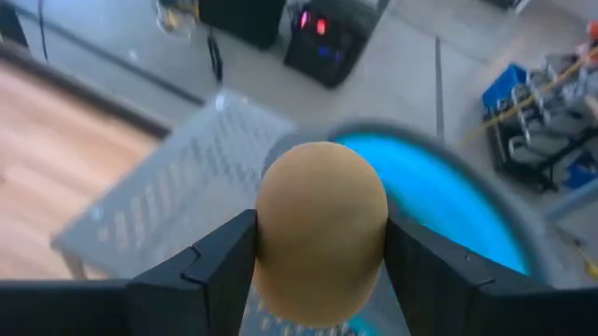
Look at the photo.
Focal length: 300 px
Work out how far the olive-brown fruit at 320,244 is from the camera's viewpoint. roughly 8.9 centimetres
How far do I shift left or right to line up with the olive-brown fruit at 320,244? 0.4 centimetres to the left
